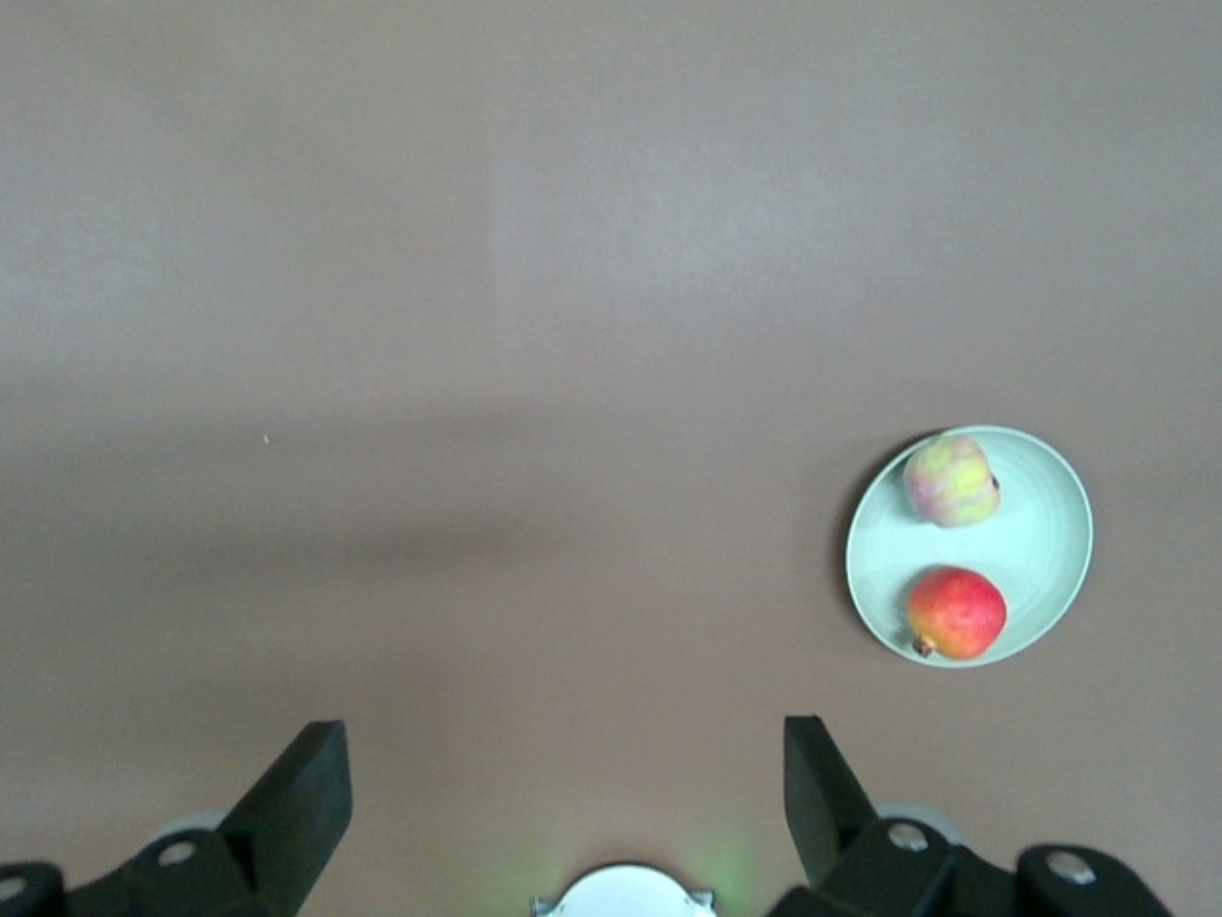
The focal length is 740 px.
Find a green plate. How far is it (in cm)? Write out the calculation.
Position in the image: (1033, 545)
Endpoints: (848, 547), (1091, 547)
Span in pixels = 1091 − 848 = 243 px
Actual span ≈ 22.2 cm
Depth = focal length × actual span ÷ span in pixels = 740 × 22.2 ÷ 243 = 67.6 cm
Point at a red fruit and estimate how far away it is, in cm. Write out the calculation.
Position in the image: (957, 610)
Endpoints: (957, 568), (957, 660)
Span in pixels = 660 − 568 = 92 px
Actual span ≈ 7.8 cm
Depth = focal length × actual span ÷ span in pixels = 740 × 7.8 ÷ 92 = 62.7 cm
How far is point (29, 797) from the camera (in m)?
0.699
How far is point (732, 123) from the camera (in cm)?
59.4
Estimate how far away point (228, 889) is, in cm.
9.3
